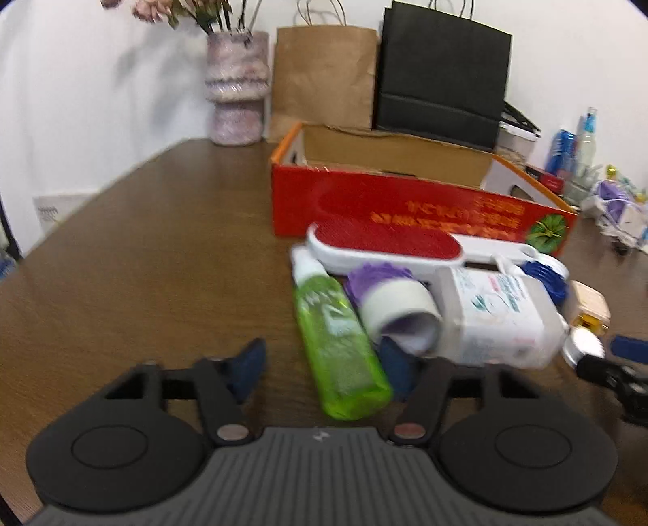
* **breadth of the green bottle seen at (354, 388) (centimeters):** 3
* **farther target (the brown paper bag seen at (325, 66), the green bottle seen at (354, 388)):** brown paper bag
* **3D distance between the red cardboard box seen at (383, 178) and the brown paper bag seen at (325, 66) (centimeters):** 42
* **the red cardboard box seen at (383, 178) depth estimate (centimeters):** 23
